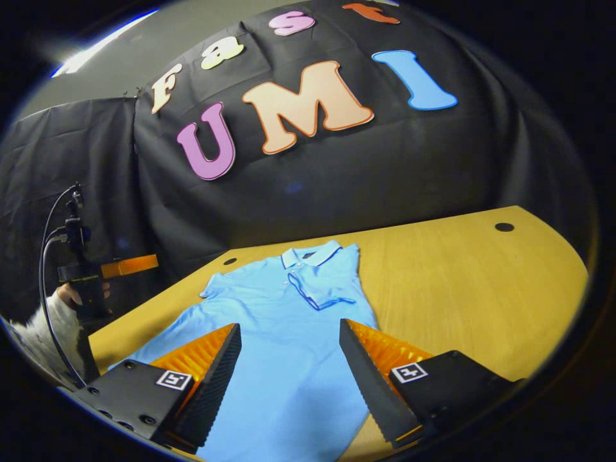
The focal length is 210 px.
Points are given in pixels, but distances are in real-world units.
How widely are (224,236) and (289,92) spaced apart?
0.68 meters

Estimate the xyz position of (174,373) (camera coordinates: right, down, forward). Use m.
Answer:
(-0.057, 0.072, 0.054)

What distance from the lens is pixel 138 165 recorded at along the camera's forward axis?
728 millimetres

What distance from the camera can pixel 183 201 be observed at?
0.77m

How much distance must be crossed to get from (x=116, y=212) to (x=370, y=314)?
39.69 inches

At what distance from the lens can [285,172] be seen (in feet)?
2.07

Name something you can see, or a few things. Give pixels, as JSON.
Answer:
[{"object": "pale fuzzy cuff", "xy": [44, 333]}]

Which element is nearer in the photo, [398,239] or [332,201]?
[398,239]

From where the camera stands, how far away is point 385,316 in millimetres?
249

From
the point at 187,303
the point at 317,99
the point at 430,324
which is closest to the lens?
the point at 430,324

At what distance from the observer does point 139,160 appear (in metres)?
0.72

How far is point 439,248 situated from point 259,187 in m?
0.58

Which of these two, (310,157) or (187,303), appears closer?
(187,303)

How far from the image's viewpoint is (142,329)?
31.2 centimetres

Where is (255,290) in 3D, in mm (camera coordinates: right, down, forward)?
(-116, 152, 428)

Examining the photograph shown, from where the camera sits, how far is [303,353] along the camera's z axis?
220 mm

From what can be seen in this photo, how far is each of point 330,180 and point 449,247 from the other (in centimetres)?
39.9

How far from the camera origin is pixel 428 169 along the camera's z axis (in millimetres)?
493
